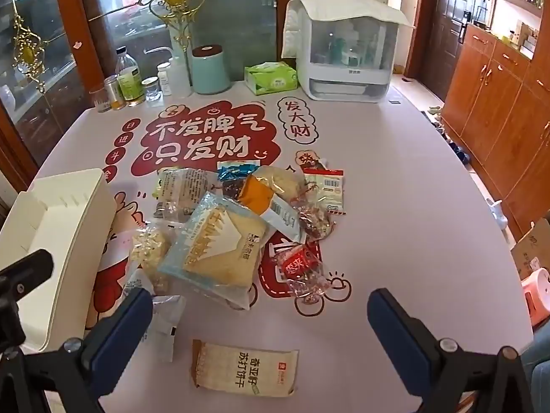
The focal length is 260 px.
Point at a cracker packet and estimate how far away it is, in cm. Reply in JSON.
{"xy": [215, 252], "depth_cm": 33.3}
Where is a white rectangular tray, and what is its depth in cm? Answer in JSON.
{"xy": [64, 214], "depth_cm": 42.5}
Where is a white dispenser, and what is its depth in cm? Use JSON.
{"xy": [342, 38], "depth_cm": 49.6}
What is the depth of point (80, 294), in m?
0.293
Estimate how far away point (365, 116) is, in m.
0.590
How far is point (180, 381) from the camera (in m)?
0.260
